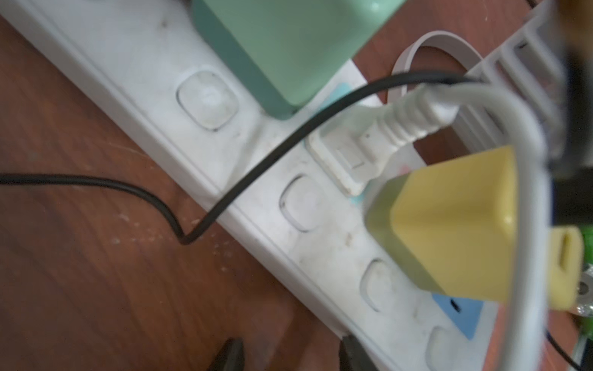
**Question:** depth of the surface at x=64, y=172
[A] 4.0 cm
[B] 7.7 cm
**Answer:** [B]

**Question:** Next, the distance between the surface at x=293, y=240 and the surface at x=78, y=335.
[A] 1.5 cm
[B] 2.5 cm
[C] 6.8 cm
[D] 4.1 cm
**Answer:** [C]

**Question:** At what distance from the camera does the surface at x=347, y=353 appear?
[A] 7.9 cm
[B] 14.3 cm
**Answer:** [A]

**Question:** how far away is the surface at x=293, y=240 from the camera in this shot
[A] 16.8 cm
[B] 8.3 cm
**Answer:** [B]

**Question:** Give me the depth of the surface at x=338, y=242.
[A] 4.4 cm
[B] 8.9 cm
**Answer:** [B]

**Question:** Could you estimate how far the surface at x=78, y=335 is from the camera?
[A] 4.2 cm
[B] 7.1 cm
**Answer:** [B]

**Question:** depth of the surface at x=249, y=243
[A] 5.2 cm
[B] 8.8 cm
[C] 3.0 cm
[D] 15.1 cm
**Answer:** [B]

